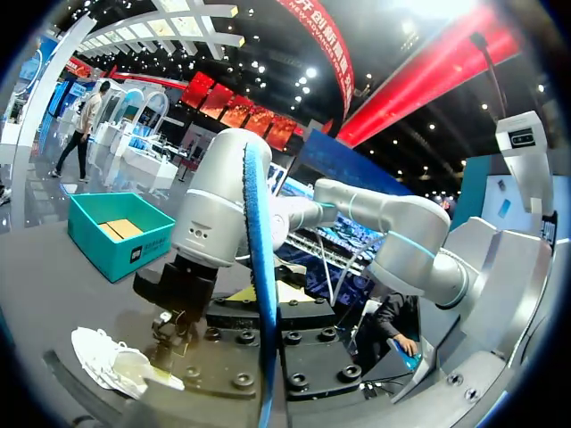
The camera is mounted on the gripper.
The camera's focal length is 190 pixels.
Prompt: Please compare the spot at pixel (156, 162) and the spot at pixel (302, 236) and say which is nearer to the camera.
Response: The spot at pixel (302, 236)

Prompt: Less than 3 m between the lens and the spot at pixel (348, 107)? Yes or no?
Response: No

Prompt: Camera-wise, the spot at pixel (321, 60) or the spot at pixel (420, 191), which is closer?
Response: The spot at pixel (321, 60)

Prompt: Depth reading at the spot at pixel (228, 219)?
Response: About 0.22 m

Prompt: How far is the spot at pixel (342, 299) from where the picture was taken?
Response: About 2.39 m

